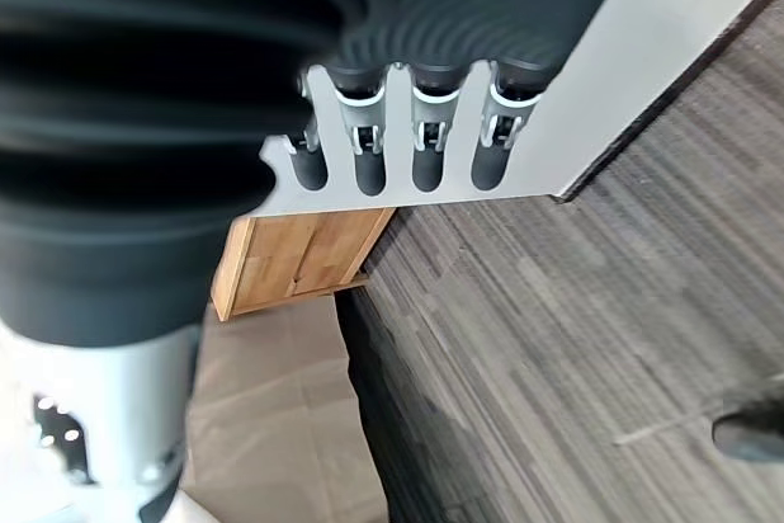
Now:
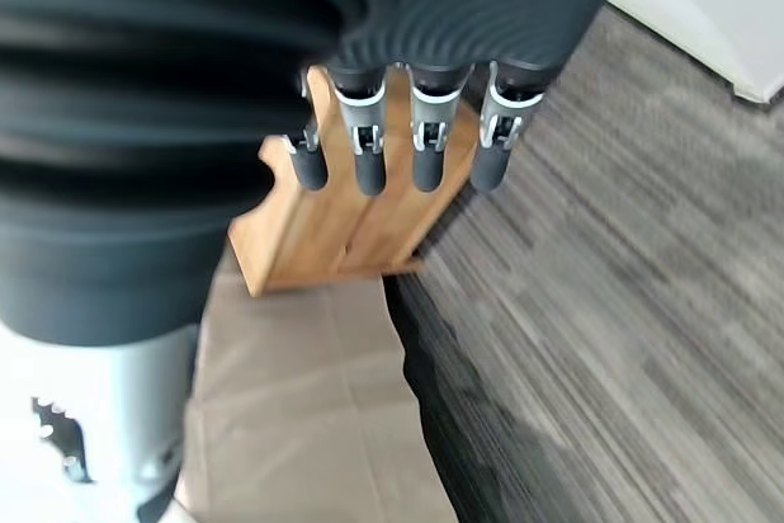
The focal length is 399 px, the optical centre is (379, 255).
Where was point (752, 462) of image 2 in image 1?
[574, 446]
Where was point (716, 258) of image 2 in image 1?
[548, 299]
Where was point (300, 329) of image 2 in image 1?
[264, 346]
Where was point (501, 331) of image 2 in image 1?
[424, 341]
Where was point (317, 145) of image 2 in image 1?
on the gripper
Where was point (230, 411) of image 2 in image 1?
[209, 413]
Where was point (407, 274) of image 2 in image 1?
[358, 287]
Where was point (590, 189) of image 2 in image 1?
[473, 239]
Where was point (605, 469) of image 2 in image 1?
[491, 446]
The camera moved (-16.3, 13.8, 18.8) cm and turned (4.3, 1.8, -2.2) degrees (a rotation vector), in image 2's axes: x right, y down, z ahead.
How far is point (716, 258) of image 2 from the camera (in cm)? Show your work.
In image 1: (548, 299)
Lens distortion: small
With the camera's turn undone = (548, 299) rotated by (-4.3, -1.8, 2.2) degrees = (533, 335)
Shift in x = 533 − 716 = -183 px
Pixels from centre = 533 − 379 = 154 px
Depth = (focal length × move right − pixels from centre × move ahead) ÷ shift = (399 × (-16.3) − 154 × 18.8) ÷ (-183) = (-6503.7 − 2895.2) ÷ (-183) = -9398.9 ÷ (-183) = 51.4 cm
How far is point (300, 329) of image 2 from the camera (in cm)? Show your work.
In image 1: (264, 346)
Lens distortion: small
With the camera's turn undone = (264, 346) rotated by (-4.3, -1.8, 2.2) degrees = (244, 374)
Shift in x = 244 − 300 = -56 px
Pixels from centre = 244 − 379 = -135 px
Depth = (focal length × move right − pixels from centre × move ahead) ÷ shift = (399 × (-16.3) − (-135) × 18.8) ÷ (-56) = (-6503.7 − (-2538)) ÷ (-56) = -3965.7 ÷ (-56) = 70.8 cm
